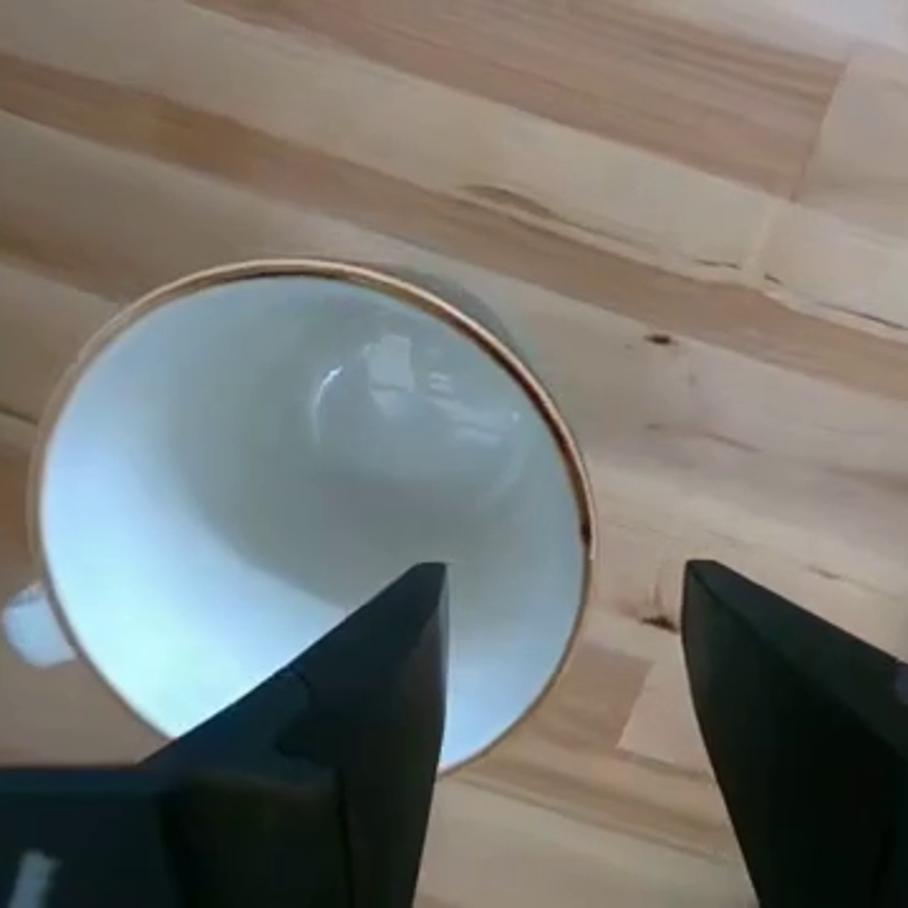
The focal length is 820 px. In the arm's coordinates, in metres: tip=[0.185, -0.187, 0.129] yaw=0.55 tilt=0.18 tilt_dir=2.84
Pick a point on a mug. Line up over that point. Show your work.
Mug: at (306, 437)
Where the gripper would land: (591, 414)
Error right in the image ≈ -0.082 m
Error up in the image ≈ -0.005 m
Image right, in the arm's axes = (cos(yaw), sin(yaw)) = (cos(0.55), sin(0.55)) = (0.853, 0.523)
Image up, in the arm's axes = (-sin(yaw), cos(yaw)) = (-0.523, 0.853)
Move = error right × image right + error up × image up = -0.082 × (0.853, 0.523) + (-0.005) × (-0.523, 0.853) = (-0.067, -0.047) m
Target = tip + move = (0.185, -0.187) + (-0.067, -0.047) = (0.118, -0.234) m
Distance to move = √((-0.067)² + (-0.047)²) = 0.082 m
Already lined up (within 0.02 m)? 0.082 ≥ 0.02, so no
